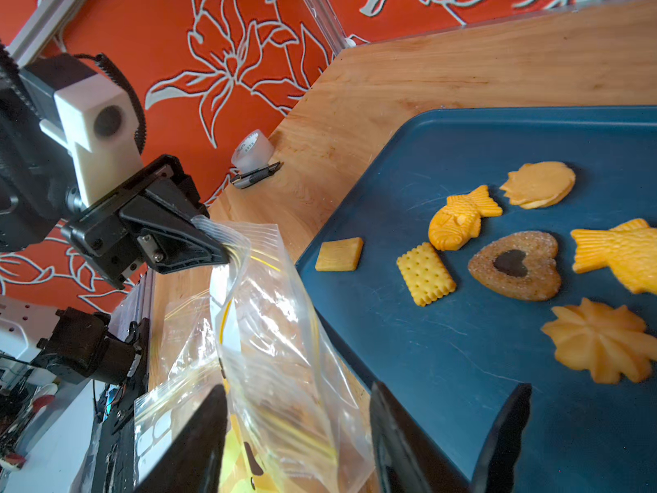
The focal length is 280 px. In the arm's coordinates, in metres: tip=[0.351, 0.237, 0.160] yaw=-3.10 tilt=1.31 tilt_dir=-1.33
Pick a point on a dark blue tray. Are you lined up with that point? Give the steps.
Dark blue tray: pixel (467, 141)
Where the gripper would land, going straight down: (431, 461)
Error right in the picture ≈ 0.118 m
Error up in the picture ≈ 0.242 m
Picture right, in the arm's axes = (cos(yaw), sin(yaw)) = (cos(-3.10), sin(-3.10)) = (-0.999, -0.042)
Picture up, in the arm's axes = (-sin(yaw), cos(yaw)) = (0.042, -0.999)
Move = error right · picture right + error up · picture up = 0.118 · (-0.999, -0.042) + 0.242 · (0.042, -0.999) = (-0.108, -0.247) m
Goal = tip + move = (0.351, 0.237) + (-0.108, -0.247) = (0.243, -0.010) m
Distance to move = √((-0.108)² + (-0.247)²) = 0.270 m
Lined up (within 0.02 m)? 0.270 ≥ 0.02, so no
